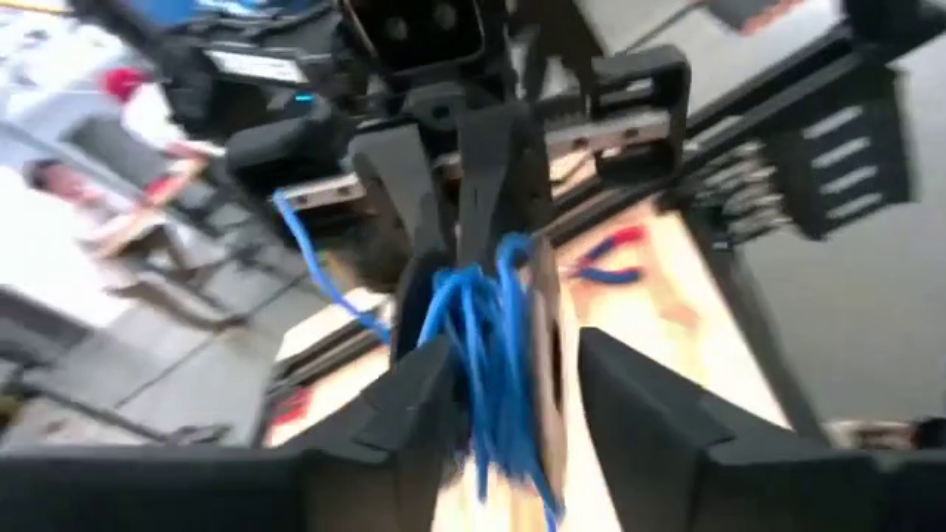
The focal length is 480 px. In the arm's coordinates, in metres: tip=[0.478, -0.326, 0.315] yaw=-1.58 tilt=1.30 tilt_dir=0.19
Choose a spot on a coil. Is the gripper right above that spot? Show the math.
Coil: pixel (488, 355)
Where the gripper would land: below the image
Offset right in the image: about -0.004 m
Offset up in the image: about -0.003 m
Image right, in the arm's axes = (cos(yaw), sin(yaw)) = (cos(-1.58), sin(-1.58)) = (-0.009, -1.000)
Image up, in the arm's axes = (-sin(yaw), cos(yaw)) = (1.000, -0.009)
Move = offset right * image right + offset up * image up = -0.004 * (-0.009, -1.000) + (-0.003) * (1.000, -0.009) = (-0.003, 0.004) m
New position = tip + move = (0.478, -0.326) + (-0.003, 0.004) = (0.475, -0.322) m
Distance to move = sqrt((-0.003)^2 + 0.004^2) = 0.005 m
Lined up (within 0.02 m)? 0.005 < 0.02, so yes
